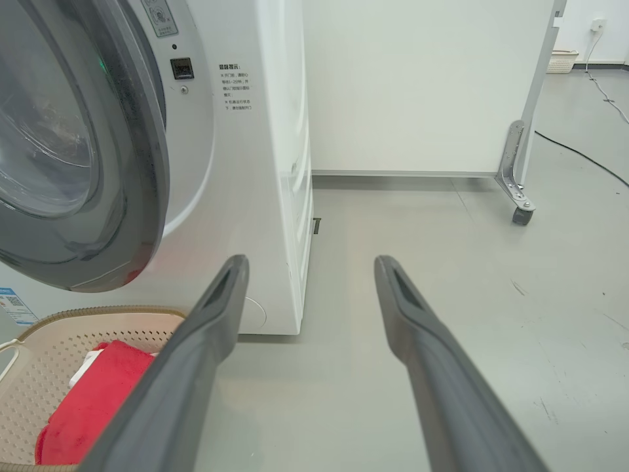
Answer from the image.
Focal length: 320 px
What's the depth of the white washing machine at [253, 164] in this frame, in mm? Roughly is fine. 364
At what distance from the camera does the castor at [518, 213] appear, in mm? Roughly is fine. 850
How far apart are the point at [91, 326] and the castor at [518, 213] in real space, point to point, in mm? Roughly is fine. 962
